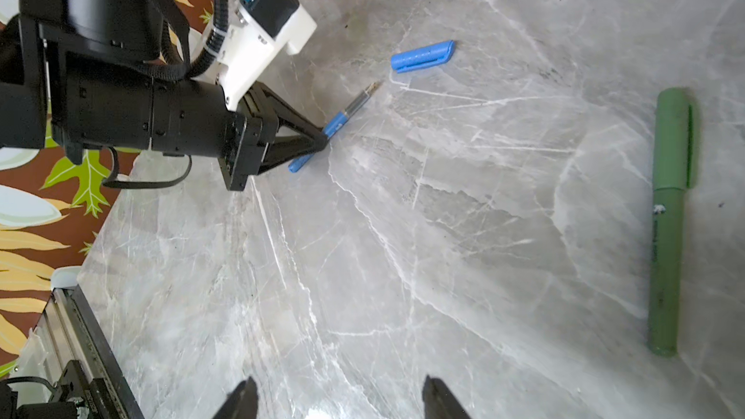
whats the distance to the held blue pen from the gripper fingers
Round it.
27 centimeters away.
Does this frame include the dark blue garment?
no
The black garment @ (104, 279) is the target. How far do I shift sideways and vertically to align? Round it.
I'd need a view that shows the black garment, and this one doesn't.
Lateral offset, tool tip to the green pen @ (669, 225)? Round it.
17 centimeters to the right.
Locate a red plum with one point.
I can't find the red plum in this picture.
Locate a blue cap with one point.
(421, 58)
